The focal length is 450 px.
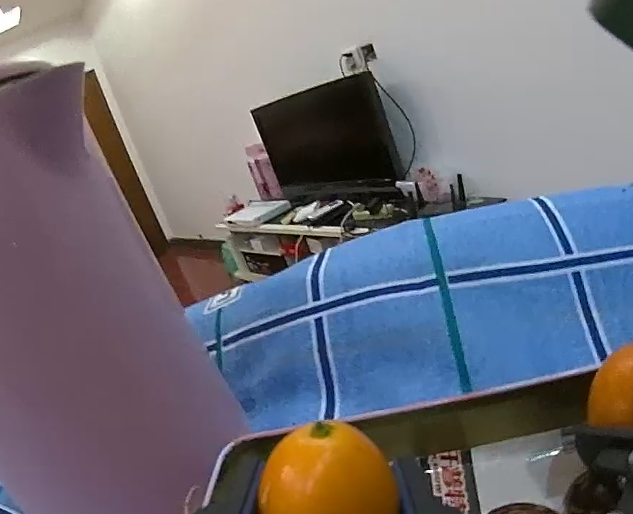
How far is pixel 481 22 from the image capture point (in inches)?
48.96

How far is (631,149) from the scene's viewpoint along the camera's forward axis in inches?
41.44

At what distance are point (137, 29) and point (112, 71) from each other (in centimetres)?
86.3

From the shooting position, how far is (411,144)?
1706mm

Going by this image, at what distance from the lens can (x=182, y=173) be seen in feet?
11.26

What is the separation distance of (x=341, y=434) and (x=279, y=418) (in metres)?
0.17

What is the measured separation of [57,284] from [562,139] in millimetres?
1446

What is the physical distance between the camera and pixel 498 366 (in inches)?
8.29

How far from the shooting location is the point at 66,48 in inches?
138.55

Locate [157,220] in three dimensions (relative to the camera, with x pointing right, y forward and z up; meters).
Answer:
(-1.563, 4.210, 0.409)

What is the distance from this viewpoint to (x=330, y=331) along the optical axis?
0.26 m

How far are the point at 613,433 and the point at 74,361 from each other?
185mm

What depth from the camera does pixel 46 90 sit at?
13.4 centimetres

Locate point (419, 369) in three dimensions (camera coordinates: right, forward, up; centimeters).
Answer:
(5.6, 22.8, -5.9)

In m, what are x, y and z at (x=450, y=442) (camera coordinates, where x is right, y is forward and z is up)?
(0.056, 0.166, -0.076)

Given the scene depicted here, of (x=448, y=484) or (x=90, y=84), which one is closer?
(x=448, y=484)

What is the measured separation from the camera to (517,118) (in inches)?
51.92

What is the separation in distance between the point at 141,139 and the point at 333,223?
280.3 cm

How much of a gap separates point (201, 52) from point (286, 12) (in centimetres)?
84.0

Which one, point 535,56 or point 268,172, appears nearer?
point 535,56

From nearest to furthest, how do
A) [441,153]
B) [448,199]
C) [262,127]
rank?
[448,199] < [441,153] < [262,127]

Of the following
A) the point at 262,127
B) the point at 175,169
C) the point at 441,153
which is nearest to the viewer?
the point at 441,153

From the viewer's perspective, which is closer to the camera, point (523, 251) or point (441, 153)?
point (523, 251)
